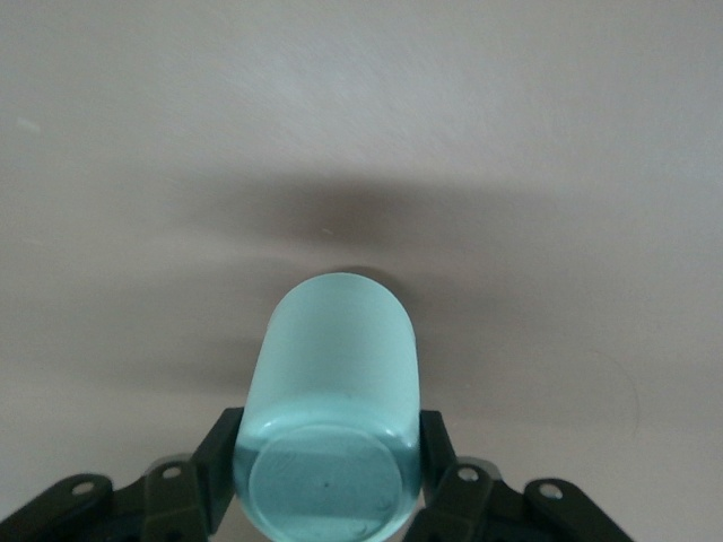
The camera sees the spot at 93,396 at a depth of twenty-four centimetres.
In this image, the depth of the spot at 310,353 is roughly fourteen centimetres.
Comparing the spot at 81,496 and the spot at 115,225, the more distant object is the spot at 115,225.
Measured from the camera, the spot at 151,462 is twenty-five centimetres away.
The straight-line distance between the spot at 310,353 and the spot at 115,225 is fourteen centimetres.
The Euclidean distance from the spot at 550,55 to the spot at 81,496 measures twenty-three centimetres.
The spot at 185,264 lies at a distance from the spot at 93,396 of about ten centimetres.
